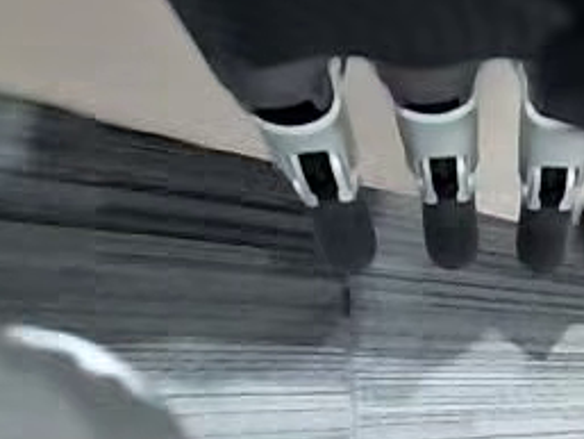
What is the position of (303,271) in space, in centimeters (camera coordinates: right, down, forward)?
(1.0, 4.5, 60.3)

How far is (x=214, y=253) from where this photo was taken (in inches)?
22.72

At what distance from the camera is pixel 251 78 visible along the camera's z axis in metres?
0.108

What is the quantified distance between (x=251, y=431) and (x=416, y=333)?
18.1 cm

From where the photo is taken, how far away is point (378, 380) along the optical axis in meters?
0.609

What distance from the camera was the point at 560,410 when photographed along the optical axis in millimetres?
688

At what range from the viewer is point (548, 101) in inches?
2.73

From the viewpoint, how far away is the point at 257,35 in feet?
0.314

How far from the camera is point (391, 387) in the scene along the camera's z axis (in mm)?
613

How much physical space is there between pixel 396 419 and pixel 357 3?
1.865 ft

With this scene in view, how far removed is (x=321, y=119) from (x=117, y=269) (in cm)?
44.0

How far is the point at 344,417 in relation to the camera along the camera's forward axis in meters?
0.588

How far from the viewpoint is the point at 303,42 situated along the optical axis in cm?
9.4

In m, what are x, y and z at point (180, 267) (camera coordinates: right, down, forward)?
(-0.081, 0.038, 0.564)

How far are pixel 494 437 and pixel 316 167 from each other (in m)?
0.581

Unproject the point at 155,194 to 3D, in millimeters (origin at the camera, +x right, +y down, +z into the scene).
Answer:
(-97, -16, 573)

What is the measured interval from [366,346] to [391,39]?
0.544 m

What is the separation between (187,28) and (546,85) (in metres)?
0.051
